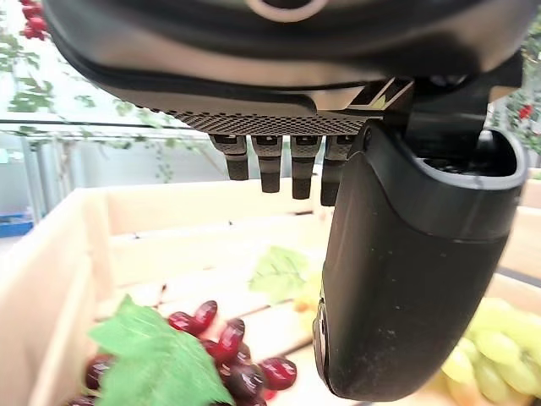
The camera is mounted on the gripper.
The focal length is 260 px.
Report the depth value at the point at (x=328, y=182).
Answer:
Around 0.155 m
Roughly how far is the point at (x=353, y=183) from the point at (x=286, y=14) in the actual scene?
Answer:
Around 0.038 m
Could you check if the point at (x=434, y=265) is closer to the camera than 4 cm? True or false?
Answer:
False
